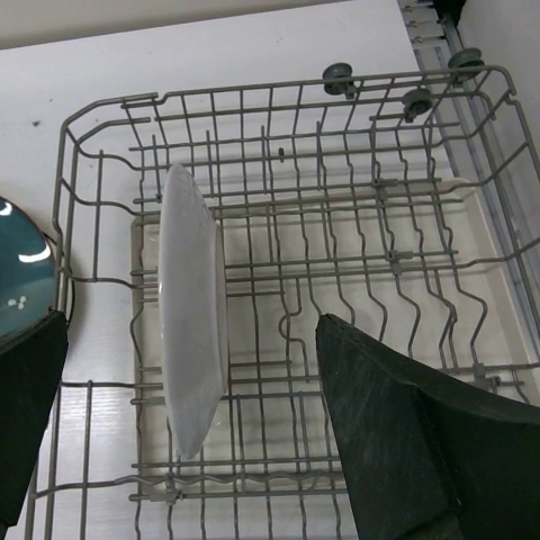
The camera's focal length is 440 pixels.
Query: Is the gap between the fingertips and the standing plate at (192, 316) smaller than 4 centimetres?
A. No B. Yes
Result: A
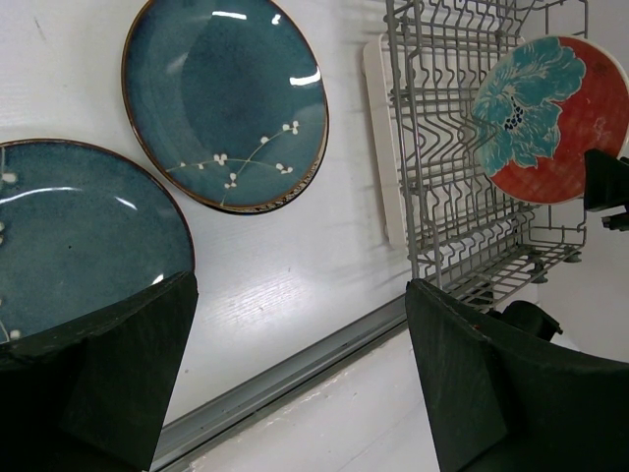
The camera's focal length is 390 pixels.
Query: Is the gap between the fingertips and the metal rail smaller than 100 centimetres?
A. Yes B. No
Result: A
